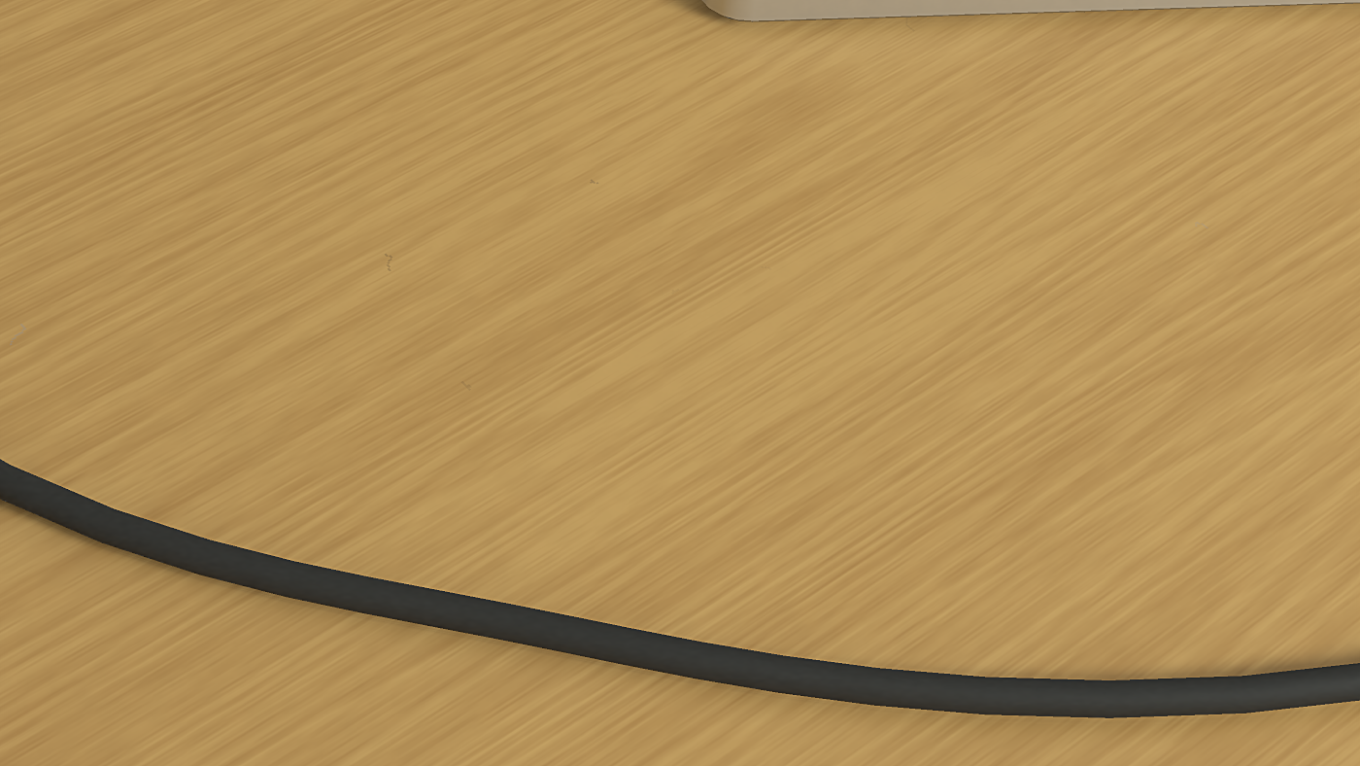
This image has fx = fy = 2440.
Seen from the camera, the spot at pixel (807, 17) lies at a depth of 0.40 m.
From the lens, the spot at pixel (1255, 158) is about 0.38 m away.
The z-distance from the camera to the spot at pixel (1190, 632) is 0.32 m.
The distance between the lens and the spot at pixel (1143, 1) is 0.40 m.
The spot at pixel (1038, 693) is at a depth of 0.31 m.
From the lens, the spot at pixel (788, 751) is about 0.31 m away.
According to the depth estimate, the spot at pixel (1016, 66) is 0.40 m from the camera.
